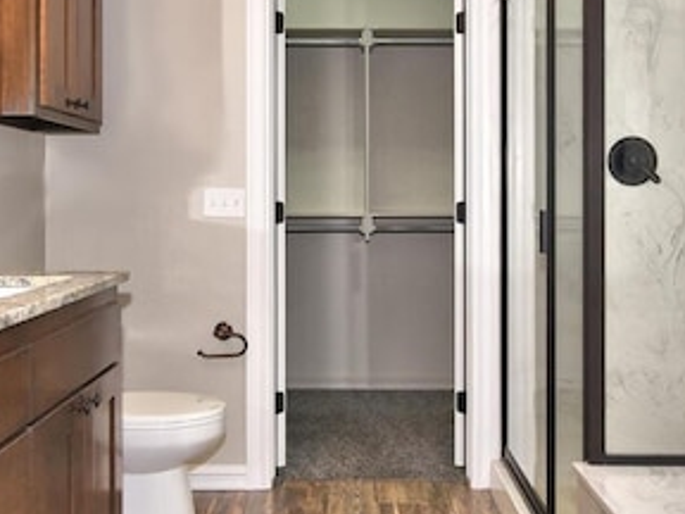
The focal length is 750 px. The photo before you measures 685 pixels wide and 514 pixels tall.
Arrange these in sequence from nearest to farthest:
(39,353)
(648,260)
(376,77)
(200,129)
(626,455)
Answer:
(39,353) → (626,455) → (648,260) → (200,129) → (376,77)

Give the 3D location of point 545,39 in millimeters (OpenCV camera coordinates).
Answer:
(638, -686, 2299)

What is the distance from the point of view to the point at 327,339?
447 centimetres

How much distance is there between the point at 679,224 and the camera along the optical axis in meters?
2.37

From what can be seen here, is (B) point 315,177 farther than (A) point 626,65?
Yes

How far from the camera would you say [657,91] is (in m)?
2.33

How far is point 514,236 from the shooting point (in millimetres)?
2787

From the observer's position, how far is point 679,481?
1.73m

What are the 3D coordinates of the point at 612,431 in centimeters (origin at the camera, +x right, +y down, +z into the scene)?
(72, 46, 204)

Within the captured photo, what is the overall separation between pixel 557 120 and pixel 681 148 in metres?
0.46

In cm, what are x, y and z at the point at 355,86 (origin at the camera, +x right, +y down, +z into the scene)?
(8, -98, 426)

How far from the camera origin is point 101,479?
2.03 m

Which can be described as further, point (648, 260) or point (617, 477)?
point (648, 260)

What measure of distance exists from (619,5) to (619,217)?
2.14 ft

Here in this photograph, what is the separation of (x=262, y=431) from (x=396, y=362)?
159 centimetres

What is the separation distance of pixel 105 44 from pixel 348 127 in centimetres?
170

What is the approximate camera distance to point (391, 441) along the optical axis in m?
3.55

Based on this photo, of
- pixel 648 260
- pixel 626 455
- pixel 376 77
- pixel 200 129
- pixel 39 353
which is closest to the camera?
pixel 39 353

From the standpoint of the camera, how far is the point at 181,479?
8.42 feet

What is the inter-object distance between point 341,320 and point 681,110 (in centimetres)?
250

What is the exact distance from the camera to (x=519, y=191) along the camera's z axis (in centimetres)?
271

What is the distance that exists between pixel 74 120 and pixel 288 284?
81.8 inches

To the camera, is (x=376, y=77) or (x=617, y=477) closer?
(x=617, y=477)
